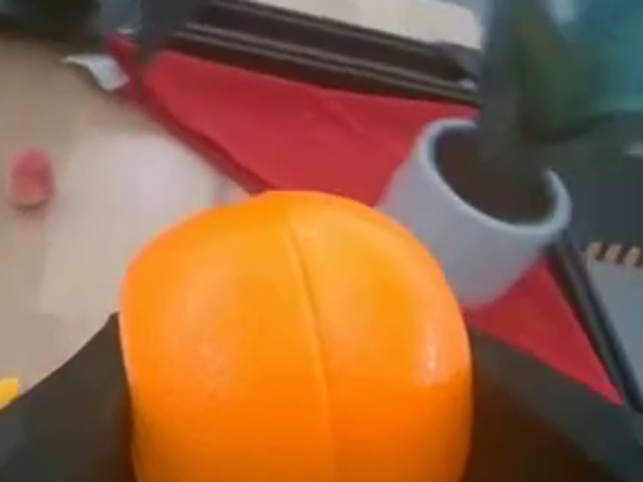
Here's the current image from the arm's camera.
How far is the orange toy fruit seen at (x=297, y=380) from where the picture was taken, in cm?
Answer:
Maybe 8.4 centimeters.
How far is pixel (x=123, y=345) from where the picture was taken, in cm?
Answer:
Maybe 9.1 centimeters.
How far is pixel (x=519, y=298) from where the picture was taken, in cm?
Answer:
Maybe 48.0 centimeters.
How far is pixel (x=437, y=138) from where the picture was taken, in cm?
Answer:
Maybe 45.5 centimeters.
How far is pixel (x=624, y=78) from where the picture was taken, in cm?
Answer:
Maybe 37.8 centimeters.
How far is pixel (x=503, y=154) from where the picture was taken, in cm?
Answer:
Maybe 42.6 centimeters.
